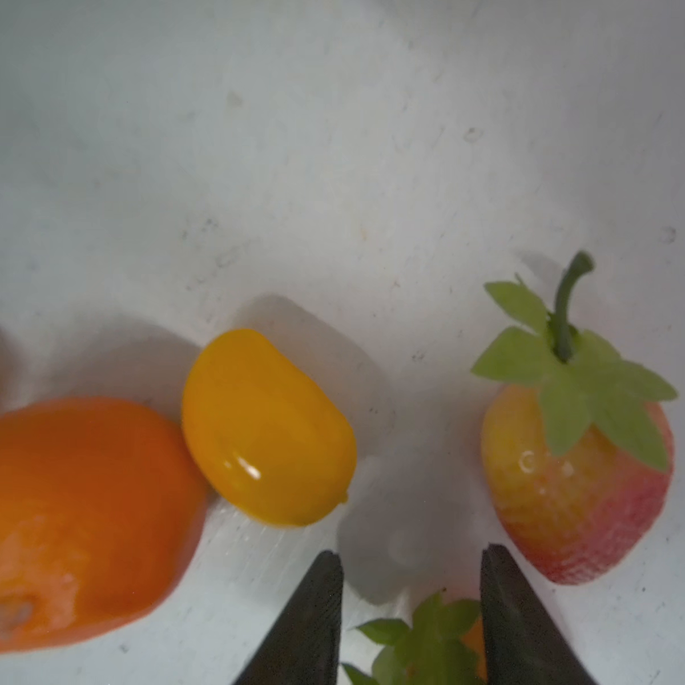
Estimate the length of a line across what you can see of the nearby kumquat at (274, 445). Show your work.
True size ≈ 4.0 cm
Edges: (194, 365), (336, 506)
Size in the image = √((336 − 194)² + (506 − 365)²) = 200 px
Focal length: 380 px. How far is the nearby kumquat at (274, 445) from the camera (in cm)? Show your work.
Distance = focal length × true size ÷ size in the image = 380 × 4.0 ÷ 200 = 7.6 cm
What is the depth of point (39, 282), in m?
0.08
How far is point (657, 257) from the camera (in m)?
0.10
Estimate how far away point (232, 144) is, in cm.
8.2
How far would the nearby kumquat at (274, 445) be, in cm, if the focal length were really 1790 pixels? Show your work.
Distance = focal length × true size ÷ size in the image = 1790 × 4.0 ÷ 200 = 35.8 cm
